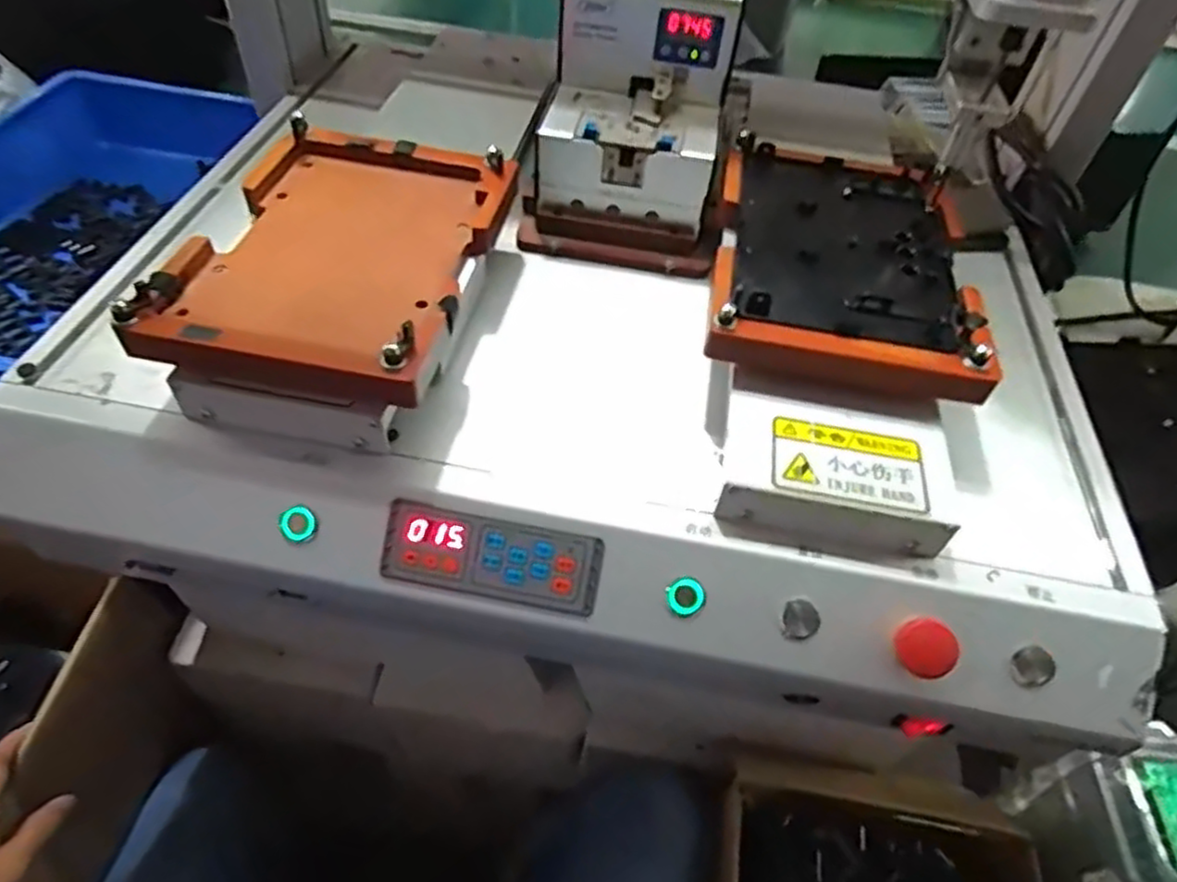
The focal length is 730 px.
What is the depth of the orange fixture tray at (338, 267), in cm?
44.3
